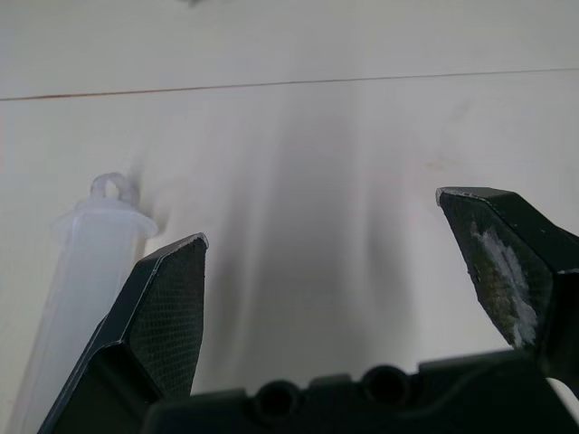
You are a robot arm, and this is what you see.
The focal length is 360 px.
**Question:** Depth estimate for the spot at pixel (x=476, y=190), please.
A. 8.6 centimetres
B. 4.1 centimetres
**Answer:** A.

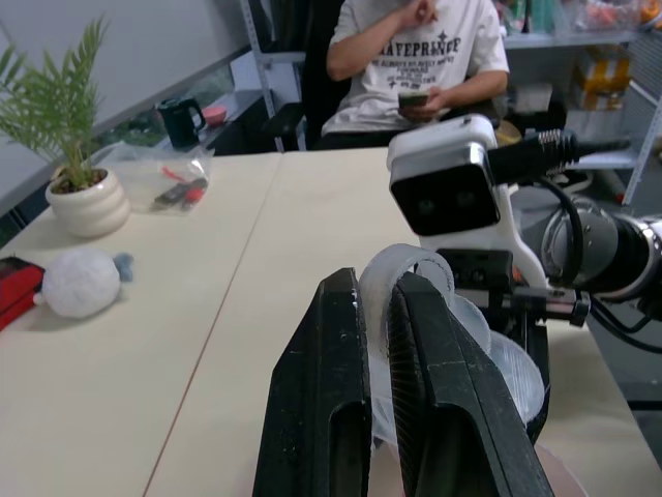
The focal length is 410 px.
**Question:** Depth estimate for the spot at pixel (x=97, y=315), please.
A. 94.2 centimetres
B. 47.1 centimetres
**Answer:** B.

